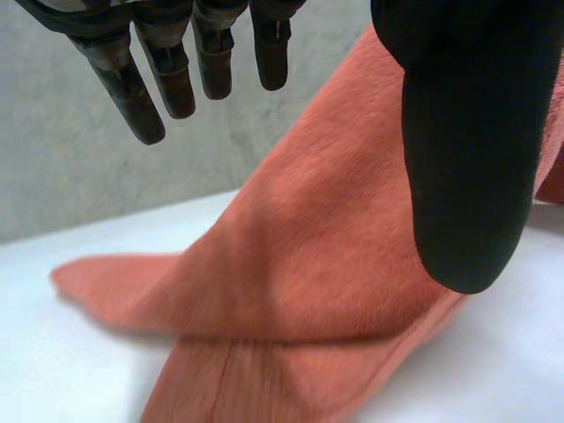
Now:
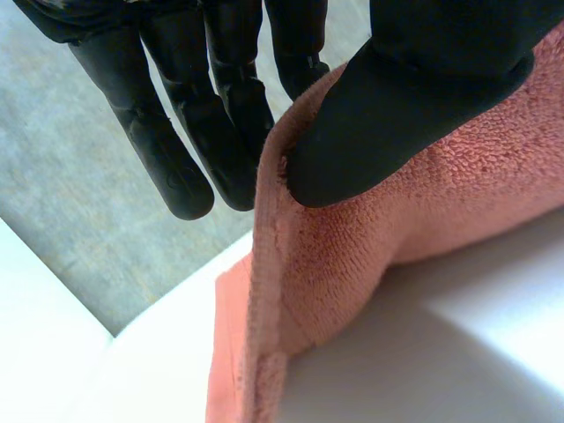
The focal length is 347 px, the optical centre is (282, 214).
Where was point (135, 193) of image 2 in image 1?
[87, 186]
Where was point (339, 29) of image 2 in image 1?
[294, 82]
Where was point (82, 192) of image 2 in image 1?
[38, 177]
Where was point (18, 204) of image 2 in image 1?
out of view
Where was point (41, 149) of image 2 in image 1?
[6, 132]
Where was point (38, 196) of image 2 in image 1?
out of view
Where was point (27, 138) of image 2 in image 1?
out of view
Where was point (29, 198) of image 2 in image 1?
out of view
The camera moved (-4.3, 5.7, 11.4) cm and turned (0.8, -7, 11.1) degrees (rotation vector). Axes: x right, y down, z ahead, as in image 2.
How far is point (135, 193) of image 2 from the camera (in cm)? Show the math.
In image 1: (87, 186)
Lens distortion: small
With the camera's turn undone = (87, 186) rotated by (-0.8, 7, -11.1) degrees = (138, 224)
Parallax in y = 224 - 193 = 31 px
Pixels from centre = 224 - 214 = 10 px
Depth = (focal length · move down - pixels from centre · move ahead) / parallax = (347 · 5.7 - 10 · 11.4) / 31 = (1977.9 - 114) / 31 = 1863.9 / 31 = 60.1 cm
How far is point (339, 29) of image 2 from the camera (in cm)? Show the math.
In image 1: (294, 82)
Lens distortion: small
With the camera's turn undone = (294, 82) rotated by (-0.8, 7, -11.1) degrees = (311, 83)
Parallax in y = 83 - 29 = 54 px
Pixels from centre = 83 - 214 = -131 px
Depth = (focal length · move down - pixels from centre · move ahead) / parallax = (347 · 5.7 - (-131) · 11.4) / 54 = (1977.9 - (-1493.4)) / 54 = 3471.3 / 54 = 64.3 cm
